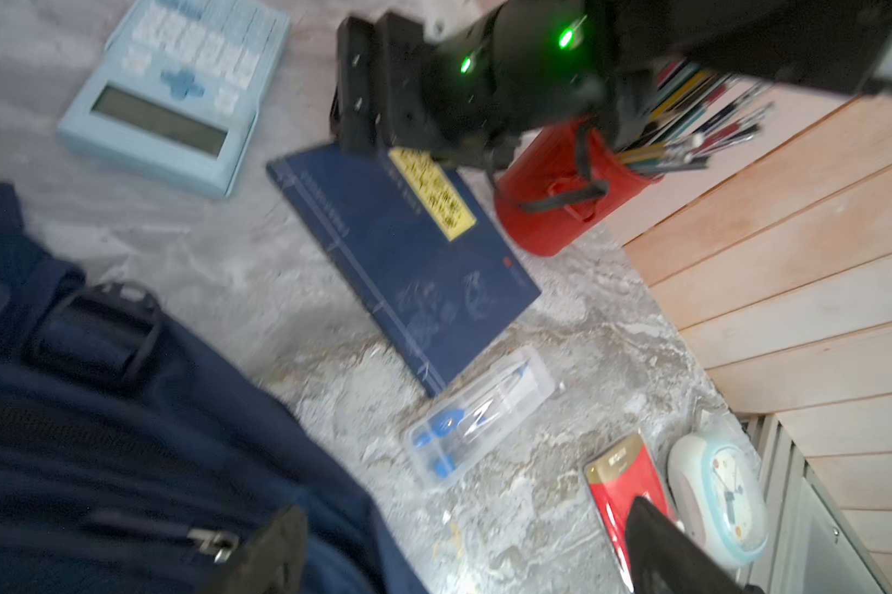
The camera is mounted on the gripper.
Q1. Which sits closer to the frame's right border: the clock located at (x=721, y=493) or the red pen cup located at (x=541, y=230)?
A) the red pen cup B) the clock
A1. B)

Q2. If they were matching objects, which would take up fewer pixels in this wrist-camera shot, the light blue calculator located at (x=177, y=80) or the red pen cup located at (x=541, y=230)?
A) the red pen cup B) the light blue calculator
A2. A)

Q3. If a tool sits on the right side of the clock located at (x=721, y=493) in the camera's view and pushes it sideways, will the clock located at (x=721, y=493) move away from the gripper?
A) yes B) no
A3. B)

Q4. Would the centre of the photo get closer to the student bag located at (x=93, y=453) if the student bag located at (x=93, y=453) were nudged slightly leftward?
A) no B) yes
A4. A)

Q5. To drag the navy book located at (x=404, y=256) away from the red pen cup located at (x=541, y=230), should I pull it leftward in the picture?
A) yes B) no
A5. A)

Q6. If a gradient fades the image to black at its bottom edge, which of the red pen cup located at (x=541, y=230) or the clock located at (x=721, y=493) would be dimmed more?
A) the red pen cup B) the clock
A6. B)

